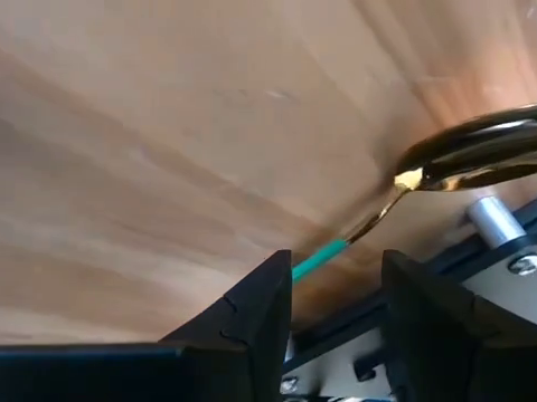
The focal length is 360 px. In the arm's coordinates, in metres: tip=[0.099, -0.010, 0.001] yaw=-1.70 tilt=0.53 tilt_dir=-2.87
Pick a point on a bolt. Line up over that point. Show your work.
Bolt: at (525, 262)
Spot straight below the gripper: (329, 230)
Gap right in the image ≈ 0.059 m
Gap up in the image ≈ -0.006 m
Image right, in the arm's axes = (cos(yaw), sin(yaw)) = (cos(-1.70), sin(-1.70)) = (-0.129, -0.992)
Image up, in the arm's axes = (-sin(yaw), cos(yaw)) = (0.992, -0.129)
Move = gap right × image right + gap up × image up = 0.059 × (-0.129, -0.992) + (-0.006) × (0.992, -0.129) = (-0.014, -0.058) m
Goal = tip + move = (0.099, -0.010) + (-0.014, -0.058) = (0.085, -0.068) m
Distance to move = √((-0.014)² + (-0.058)²) = 0.060 m
Lined up to begin with (within 0.02 m)? 0.060 ≥ 0.02, so no
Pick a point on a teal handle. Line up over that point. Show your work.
Teal handle: at (318, 259)
Spot straight below the gripper: (329, 230)
Gap right in the image ≈ -0.004 m
Gap up in the image ≈ -0.014 m
Image right, in the arm's axes = (cos(yaw), sin(yaw)) = (cos(-1.70), sin(-1.70)) = (-0.129, -0.992)
Image up, in the arm's axes = (-sin(yaw), cos(yaw)) = (0.992, -0.129)
Move = gap right × image right + gap up × image up = -0.004 × (-0.129, -0.992) + (-0.014) × (0.992, -0.129) = (-0.013, 0.006) m
Goal = tip + move = (0.099, -0.010) + (-0.013, 0.006) = (0.086, -0.004) m
Distance to move = √((-0.013)² + 0.006²) = 0.014 m
Lined up to begin with (within 0.02 m)? 0.014 < 0.02, so yes
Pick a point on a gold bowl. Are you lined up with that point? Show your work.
Gold bowl: at (514, 139)
Spot straight below the gripper: (329, 230)
Gap right in the image ≈ 0.037 m
Gap up in the image ≈ 0.042 m
Image right, in the arm's axes = (cos(yaw), sin(yaw)) = (cos(-1.70), sin(-1.70)) = (-0.129, -0.992)
Image up, in the arm's axes = (-sin(yaw), cos(yaw)) = (0.992, -0.129)
Move = gap right × image right + gap up × image up = 0.037 × (-0.129, -0.992) + 0.042 × (0.992, -0.129) = (0.037, -0.042) m
Goal = tip + move = (0.099, -0.010) + (0.037, -0.042) = (0.136, -0.052) m
Distance to move = √(0.037² + (-0.042)²) = 0.056 m
Lined up (within 0.02 m)? 0.056 ≥ 0.02, so no
